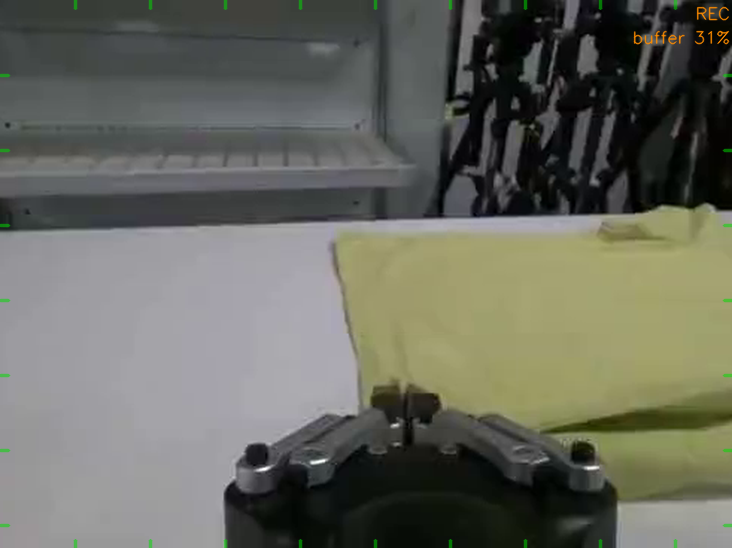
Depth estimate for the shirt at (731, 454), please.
8.9 in
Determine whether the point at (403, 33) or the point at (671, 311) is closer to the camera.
the point at (671, 311)
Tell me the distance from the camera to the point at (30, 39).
41.3 in
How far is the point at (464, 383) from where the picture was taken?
10.6 in
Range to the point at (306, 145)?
42.5 in
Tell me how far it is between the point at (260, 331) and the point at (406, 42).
33.3 in
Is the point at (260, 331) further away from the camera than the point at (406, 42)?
no
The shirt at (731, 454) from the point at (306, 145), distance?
38.4 in
